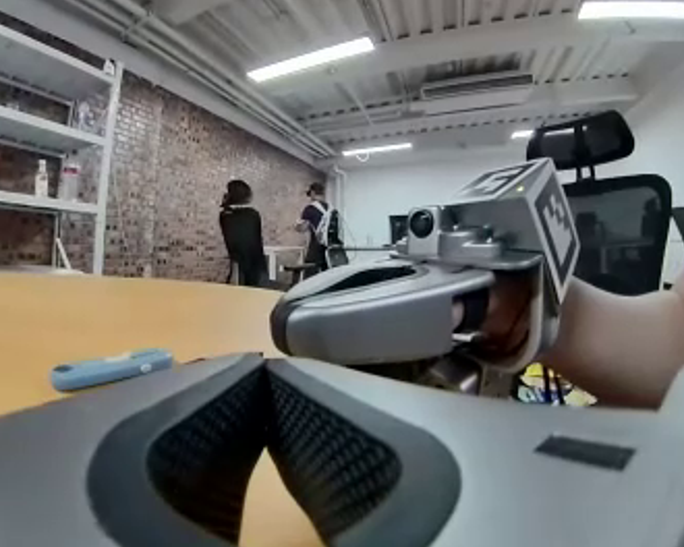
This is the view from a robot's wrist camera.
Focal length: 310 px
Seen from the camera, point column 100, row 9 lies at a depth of 1.25 metres.
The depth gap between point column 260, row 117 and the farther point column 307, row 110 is 0.68 metres.
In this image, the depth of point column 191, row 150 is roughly 2.73 metres.
